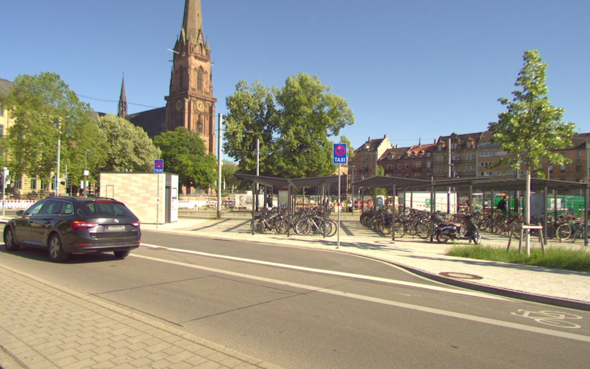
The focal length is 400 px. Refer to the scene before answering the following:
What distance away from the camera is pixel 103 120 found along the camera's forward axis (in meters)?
70.1

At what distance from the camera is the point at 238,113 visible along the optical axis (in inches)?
2484

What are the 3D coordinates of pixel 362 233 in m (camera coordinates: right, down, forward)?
(3.23, 2.30, 19.63)

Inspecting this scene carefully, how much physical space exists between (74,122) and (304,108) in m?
35.1

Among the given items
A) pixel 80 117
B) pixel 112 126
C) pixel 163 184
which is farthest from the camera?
pixel 112 126

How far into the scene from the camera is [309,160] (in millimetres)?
58815

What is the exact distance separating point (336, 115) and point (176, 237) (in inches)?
1880

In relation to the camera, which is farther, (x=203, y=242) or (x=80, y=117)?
(x=80, y=117)

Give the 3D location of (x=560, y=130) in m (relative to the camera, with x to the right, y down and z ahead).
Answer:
(7.45, -1.47, 11.89)

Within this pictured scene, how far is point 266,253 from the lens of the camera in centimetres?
1143

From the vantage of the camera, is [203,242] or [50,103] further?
[50,103]

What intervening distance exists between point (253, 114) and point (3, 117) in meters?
50.0

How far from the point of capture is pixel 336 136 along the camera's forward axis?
62.3 metres

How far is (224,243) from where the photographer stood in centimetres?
1365

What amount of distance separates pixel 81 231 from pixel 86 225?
0.22 m

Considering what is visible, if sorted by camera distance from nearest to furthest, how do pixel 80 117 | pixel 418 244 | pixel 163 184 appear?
pixel 418 244
pixel 163 184
pixel 80 117

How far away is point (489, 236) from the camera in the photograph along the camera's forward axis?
755 inches

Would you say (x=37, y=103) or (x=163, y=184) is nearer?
(x=163, y=184)

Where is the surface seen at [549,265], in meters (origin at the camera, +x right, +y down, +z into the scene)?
(6.35, 1.98, 10.56)

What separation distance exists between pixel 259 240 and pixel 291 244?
1725 mm

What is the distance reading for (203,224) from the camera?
77.3 ft

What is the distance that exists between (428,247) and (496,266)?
4852mm

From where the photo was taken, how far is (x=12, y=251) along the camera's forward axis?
32.8 ft
